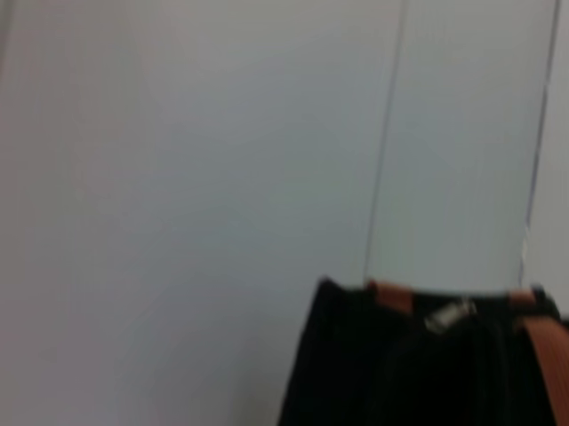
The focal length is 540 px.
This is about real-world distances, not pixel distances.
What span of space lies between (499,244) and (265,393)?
0.485 metres

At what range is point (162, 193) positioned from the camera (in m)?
0.444

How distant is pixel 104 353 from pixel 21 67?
0.718 feet

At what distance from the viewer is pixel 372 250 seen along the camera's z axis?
63.2 cm

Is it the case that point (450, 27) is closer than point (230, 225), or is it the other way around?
point (230, 225)

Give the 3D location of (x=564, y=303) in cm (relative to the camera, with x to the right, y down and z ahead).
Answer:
(43.9, 13.5, 84.2)

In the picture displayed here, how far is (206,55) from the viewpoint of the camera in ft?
1.521

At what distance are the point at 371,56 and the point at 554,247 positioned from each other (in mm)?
477

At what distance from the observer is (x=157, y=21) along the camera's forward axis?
43.3cm

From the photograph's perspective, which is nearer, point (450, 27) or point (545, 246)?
point (450, 27)

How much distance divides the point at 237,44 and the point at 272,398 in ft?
1.120

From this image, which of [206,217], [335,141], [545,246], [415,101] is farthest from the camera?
[545,246]

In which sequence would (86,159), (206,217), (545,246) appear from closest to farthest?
(86,159)
(206,217)
(545,246)

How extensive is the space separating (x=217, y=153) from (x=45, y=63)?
154 mm

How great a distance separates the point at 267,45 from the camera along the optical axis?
1.656ft

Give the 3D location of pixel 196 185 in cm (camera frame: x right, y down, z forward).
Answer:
(-7.1, -2.6, 46.5)

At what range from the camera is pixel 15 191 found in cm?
37.5

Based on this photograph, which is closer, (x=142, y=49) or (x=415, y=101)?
(x=142, y=49)

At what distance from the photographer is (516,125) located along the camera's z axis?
0.845 meters

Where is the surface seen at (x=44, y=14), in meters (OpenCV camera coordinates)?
(-0.162, -0.140, 0.378)

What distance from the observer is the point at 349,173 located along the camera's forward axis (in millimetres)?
595

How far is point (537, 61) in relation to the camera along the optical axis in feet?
2.876

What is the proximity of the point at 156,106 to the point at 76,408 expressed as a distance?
0.242 meters
